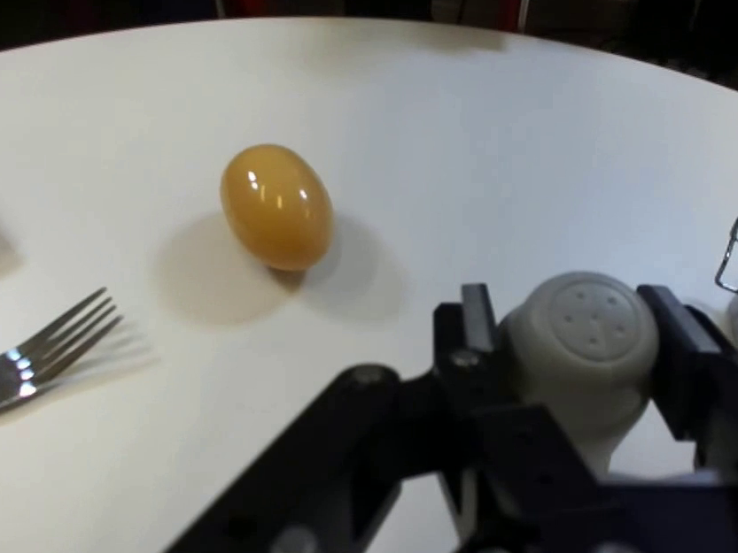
Who's farther from the camera here, point x=314, y=30 or point x=265, y=374?
Answer:
point x=314, y=30
Who's farther from the camera here, point x=103, y=480 or point x=306, y=80?
Answer:
point x=306, y=80
Who's farther from the camera here, point x=681, y=104 or point x=200, y=481?
Answer:
point x=681, y=104
Check whether the distance from the camera to point x=600, y=30 is below 2200 mm.
Answer:
Yes
Report the point-to-point distance between point x=200, y=481 and point x=600, y=30. [mm]
Answer:
1763
